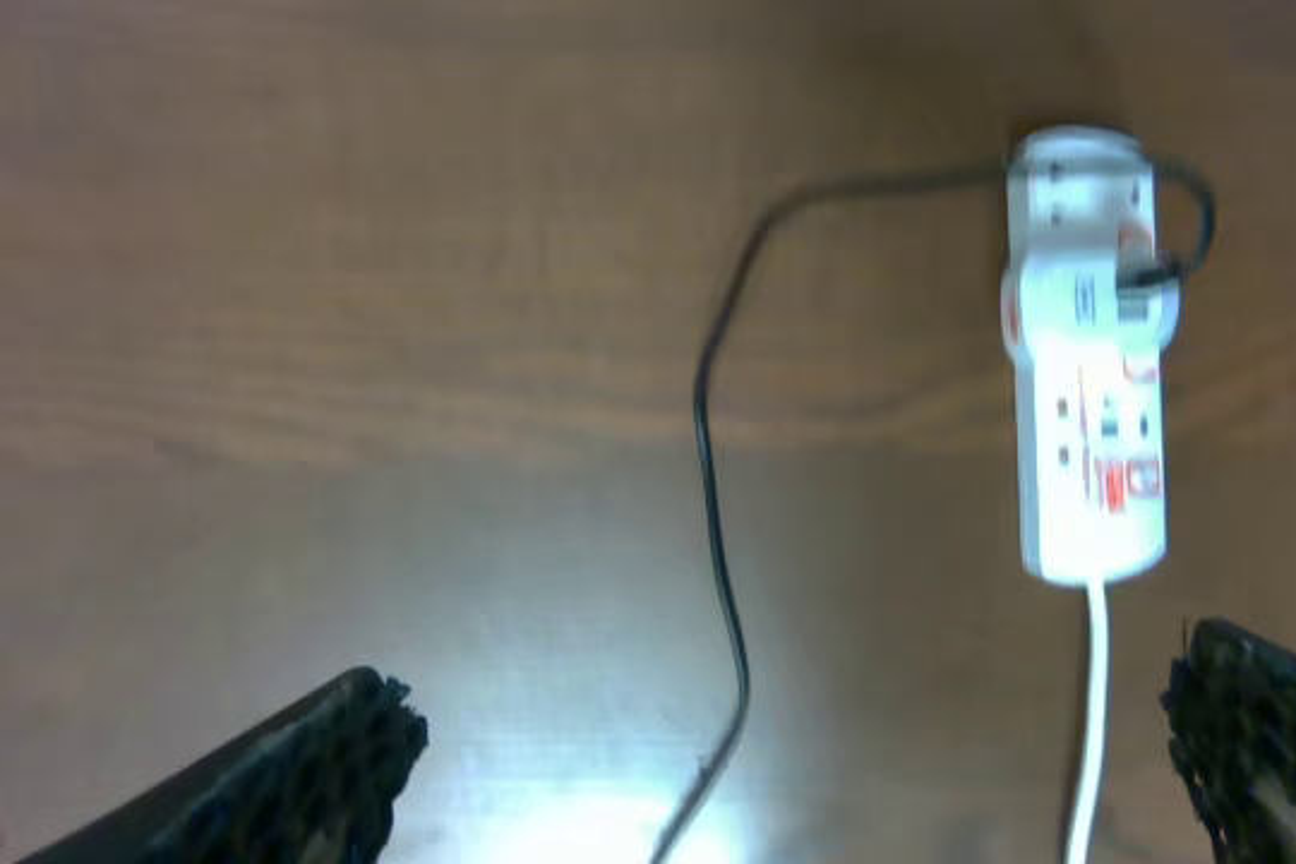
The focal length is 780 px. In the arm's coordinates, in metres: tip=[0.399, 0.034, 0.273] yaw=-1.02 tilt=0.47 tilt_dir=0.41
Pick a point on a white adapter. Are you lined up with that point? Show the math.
White adapter: pixel (1090, 322)
Where the gripper would land: (722, 523)
Error right in the image ≈ 0.153 m
Error up in the image ≈ 0.088 m
Image right, in the arm's axes = (cos(yaw), sin(yaw)) = (cos(-1.02), sin(-1.02)) = (0.523, -0.852)
Image up, in the arm's axes = (-sin(yaw), cos(yaw)) = (0.852, 0.523)
Move = error right × image right + error up × image up = 0.153 × (0.523, -0.852) + 0.088 × (0.852, 0.523) = (0.155, -0.084) m
Goal = tip + move = (0.399, 0.034) + (0.155, -0.084) = (0.554, -0.050) m
Length of the move = √(0.155² + (-0.084)²) = 0.176 m
Lined up (within 0.02 m)? 0.176 ≥ 0.02, so no
